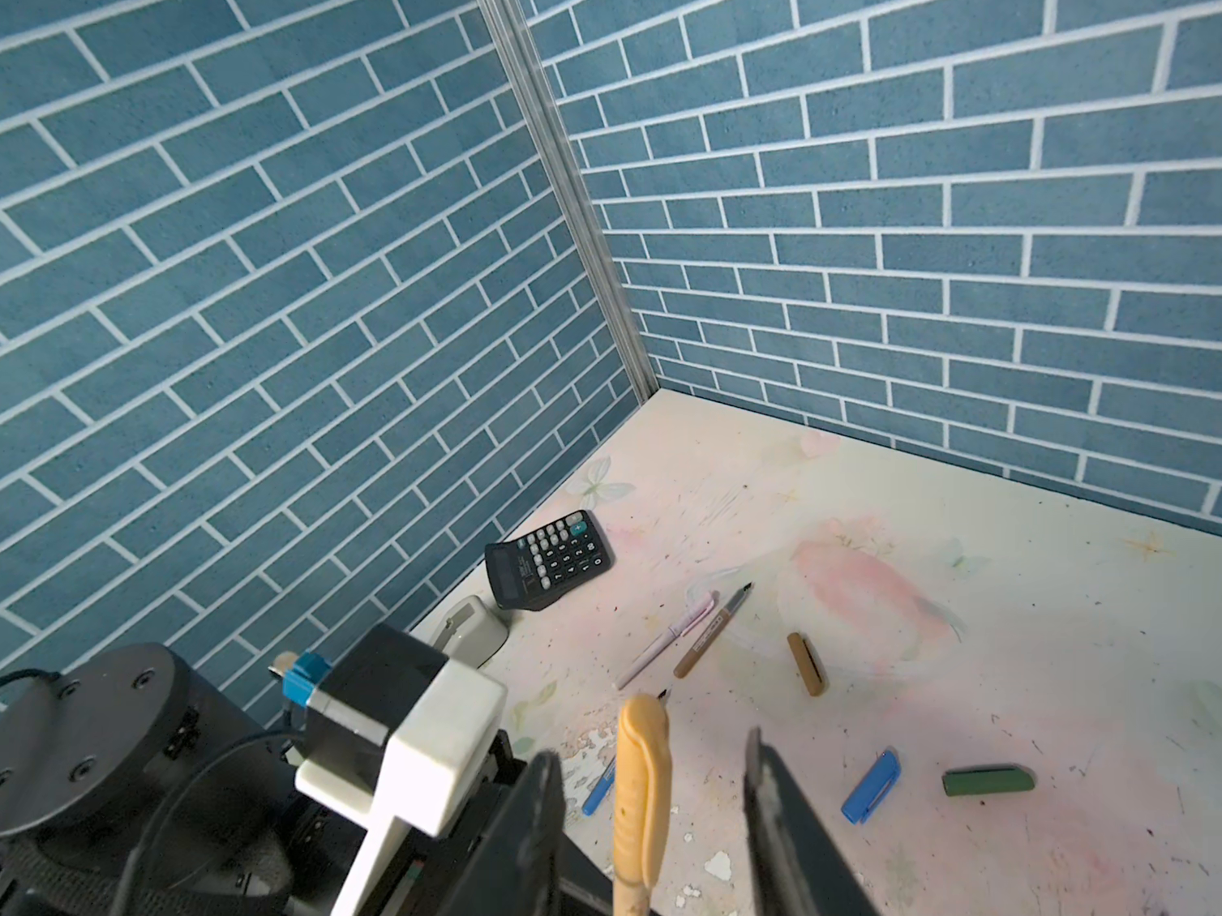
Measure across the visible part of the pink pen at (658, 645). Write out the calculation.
Real span ≈ 13.7 cm
Edge pixels: (616, 682), (717, 595)
Span in pixels = √((717 - 616)² + (682 - 595)²) = 133 px
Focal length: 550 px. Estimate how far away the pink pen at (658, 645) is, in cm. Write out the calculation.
Distance from the camera = focal length × real span / span in pixels = 550 × 13.7 / 133 = 56.7 cm
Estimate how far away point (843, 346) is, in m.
0.640
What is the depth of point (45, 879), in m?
0.145
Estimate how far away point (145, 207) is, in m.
0.500
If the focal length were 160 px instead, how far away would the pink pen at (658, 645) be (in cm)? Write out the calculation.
Distance from the camera = focal length × real span / span in pixels = 160 × 13.7 / 133 = 16.5 cm
